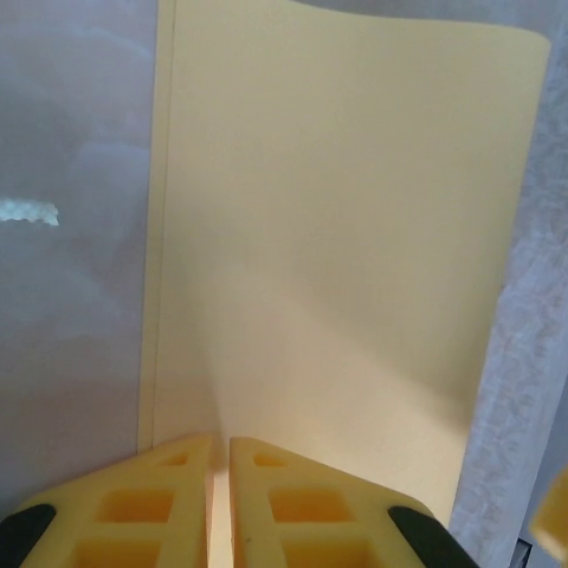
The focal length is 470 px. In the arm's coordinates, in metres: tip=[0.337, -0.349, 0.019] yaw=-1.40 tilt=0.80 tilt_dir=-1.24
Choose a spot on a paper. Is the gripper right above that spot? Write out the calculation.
Paper: pixel (331, 237)
Going straight down, the gripper lands at: (211, 451)
Gap right in the picture ≈ 0.036 m
Gap up in the picture ≈ 0.039 m
Picture right, in the arm's axes = (cos(yaw), sin(yaw)) = (cos(-1.40), sin(-1.40)) = (0.170, -0.985)
Picture up, in the arm's axes = (-sin(yaw), cos(yaw)) = (0.985, 0.170)
Move = gap right · picture right + gap up · picture up = 0.036 · (0.170, -0.985) + 0.039 · (0.985, 0.170) = (0.045, -0.029) m
Goal = tip + move = (0.337, -0.349) + (0.045, -0.029) = (0.382, -0.378) m
Distance to move = √(0.045² + (-0.029)²) = 0.054 m
Lined up (within 0.02 m)? 0.054 ≥ 0.02, so no
